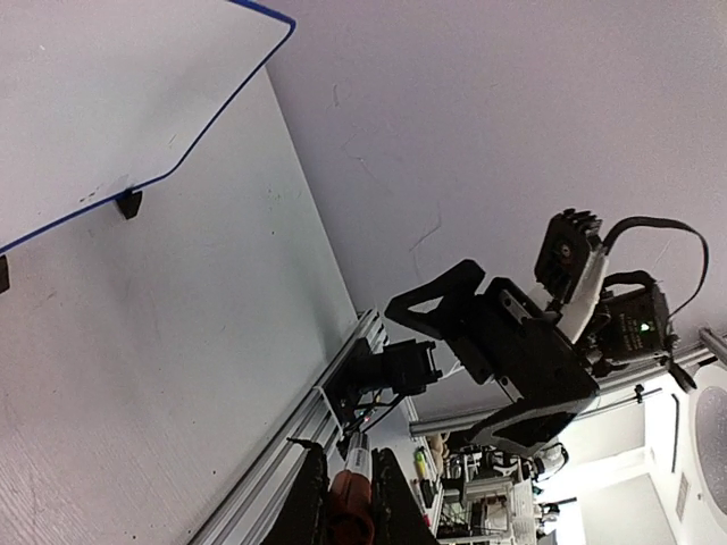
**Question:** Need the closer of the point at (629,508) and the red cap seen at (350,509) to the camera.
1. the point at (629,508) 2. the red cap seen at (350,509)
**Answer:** 2

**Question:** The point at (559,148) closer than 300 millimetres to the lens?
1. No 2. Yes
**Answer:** 1

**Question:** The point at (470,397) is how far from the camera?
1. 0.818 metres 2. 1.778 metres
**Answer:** 1

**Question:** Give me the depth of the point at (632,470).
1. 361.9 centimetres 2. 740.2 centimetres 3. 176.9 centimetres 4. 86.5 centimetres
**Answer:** 1

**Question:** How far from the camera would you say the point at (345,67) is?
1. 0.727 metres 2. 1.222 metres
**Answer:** 1

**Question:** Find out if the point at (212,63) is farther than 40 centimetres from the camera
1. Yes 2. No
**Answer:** 2

